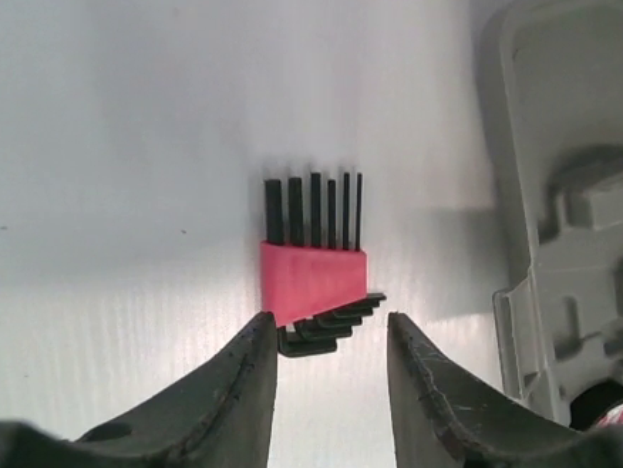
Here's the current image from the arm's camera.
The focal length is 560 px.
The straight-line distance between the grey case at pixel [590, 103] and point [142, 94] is 15cm.
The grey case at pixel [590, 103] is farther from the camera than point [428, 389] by 10cm.
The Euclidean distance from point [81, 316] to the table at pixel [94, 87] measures 7cm.
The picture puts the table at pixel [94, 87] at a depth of 16cm.
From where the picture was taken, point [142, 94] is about 16cm away.
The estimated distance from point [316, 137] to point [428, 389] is 10cm.
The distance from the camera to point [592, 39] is 18cm.
